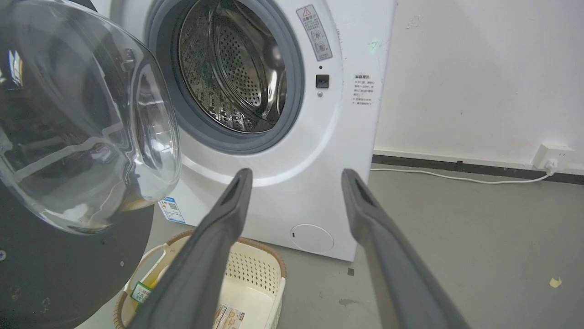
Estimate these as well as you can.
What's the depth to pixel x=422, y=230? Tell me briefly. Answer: Pixel x=422, y=230 sits 68.8 cm from the camera.
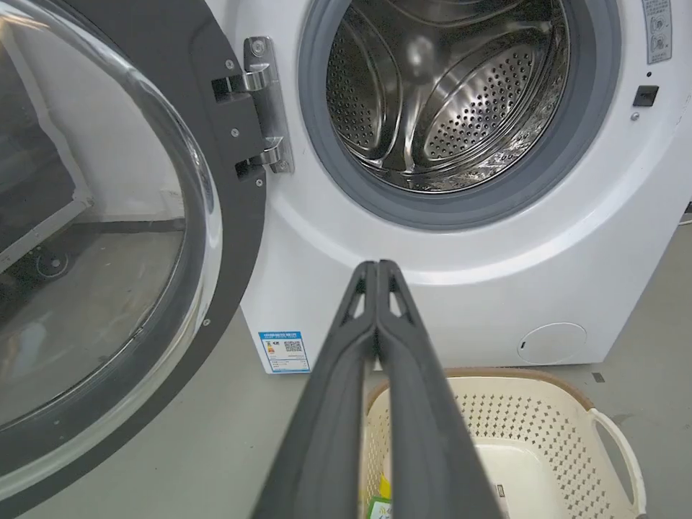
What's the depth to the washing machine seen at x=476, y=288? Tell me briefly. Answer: The washing machine seen at x=476, y=288 sits 49.1 cm from the camera.
